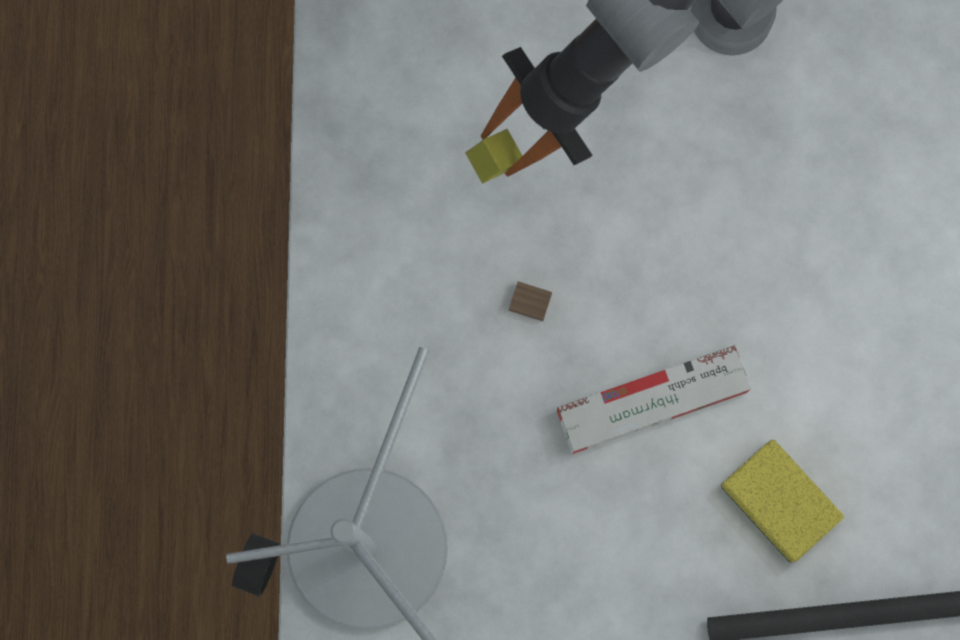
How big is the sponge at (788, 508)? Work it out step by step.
Real size ≈ 10.4 cm
Edge pixels: (746, 462), (818, 541)
Apparent size = √((818 - 746)² + (541 - 462)²) = 107 px
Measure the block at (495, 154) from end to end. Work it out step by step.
Real size ≈ 4.5 cm
Edge pixels: (473, 167), (515, 144)
Apparent size = √((515 - 473)² + (167 - 144)²) = 48 px
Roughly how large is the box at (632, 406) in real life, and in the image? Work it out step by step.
Real size ≈ 18.9 cm
Edge pixels: (564, 430), (743, 368)
Apparent size = √((743 - 564)² + (430 - 368)²) = 189 px
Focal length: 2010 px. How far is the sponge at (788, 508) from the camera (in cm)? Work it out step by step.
Depth = focal length × real size / apparent size = 2010 × 10.4 / 107 = 195.4 cm
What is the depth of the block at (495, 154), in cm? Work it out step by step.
Depth = focal length × real size / apparent size = 2010 × 4.5 / 48 = 188.4 cm
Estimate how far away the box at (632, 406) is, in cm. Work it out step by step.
Depth = focal length × real size / apparent size = 2010 × 18.9 / 189 = 201.0 cm
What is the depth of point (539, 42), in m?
2.087
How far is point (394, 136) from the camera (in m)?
2.072
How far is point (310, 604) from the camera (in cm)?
198.5
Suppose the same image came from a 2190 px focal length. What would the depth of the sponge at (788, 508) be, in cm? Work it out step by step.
Depth = focal length × real size / apparent size = 2190 × 10.4 / 107 = 212.9 cm
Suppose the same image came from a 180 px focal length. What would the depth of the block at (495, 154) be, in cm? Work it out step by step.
Depth = focal length × real size / apparent size = 180 × 4.5 / 48 = 16.9 cm
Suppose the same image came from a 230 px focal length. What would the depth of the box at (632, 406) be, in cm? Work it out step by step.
Depth = focal length × real size / apparent size = 230 × 18.9 / 189 = 23.0 cm
